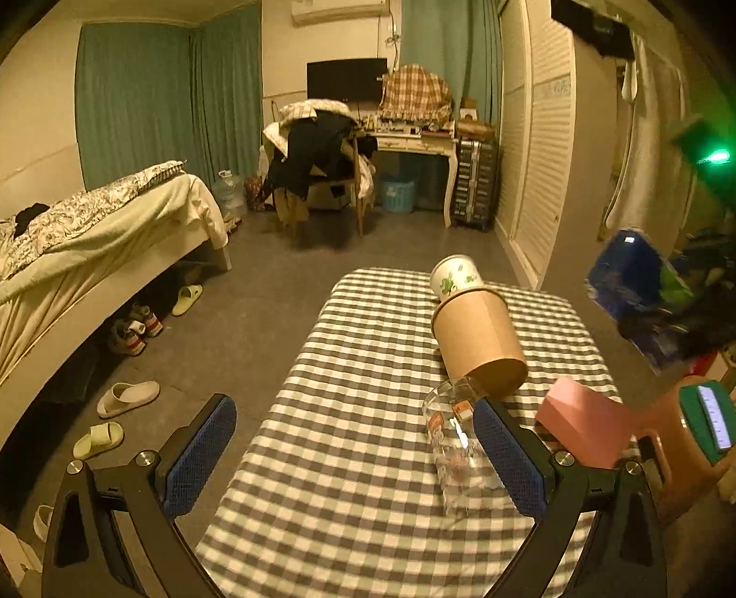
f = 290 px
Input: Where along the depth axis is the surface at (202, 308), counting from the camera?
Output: about 49.9 in
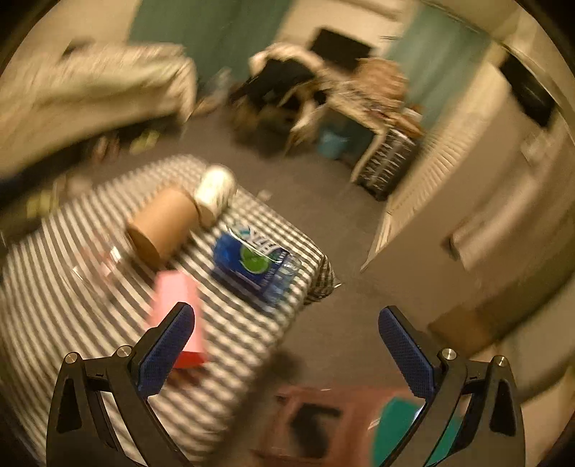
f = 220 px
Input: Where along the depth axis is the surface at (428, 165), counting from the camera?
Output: about 54.8 in
